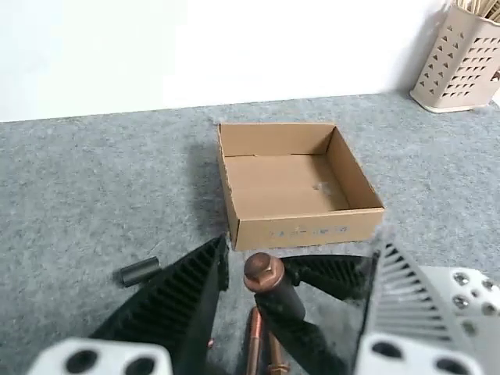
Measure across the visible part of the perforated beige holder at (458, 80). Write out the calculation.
True size ≈ 15.6 cm
Edge pixels: (444, 111), (488, 19)
Size in pixels = sqrt((488 - 444)^2 + (111 - 19)^2) = 102 px
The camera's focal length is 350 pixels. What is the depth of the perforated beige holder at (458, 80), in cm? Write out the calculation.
Depth = focal length * true size / size in pixels = 350 * 15.6 / 102 = 53.5 cm
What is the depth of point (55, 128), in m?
0.46
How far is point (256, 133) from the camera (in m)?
0.44
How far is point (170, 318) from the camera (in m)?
0.09
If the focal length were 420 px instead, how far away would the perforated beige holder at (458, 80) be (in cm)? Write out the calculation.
Depth = focal length * true size / size in pixels = 420 * 15.6 / 102 = 64.2 cm
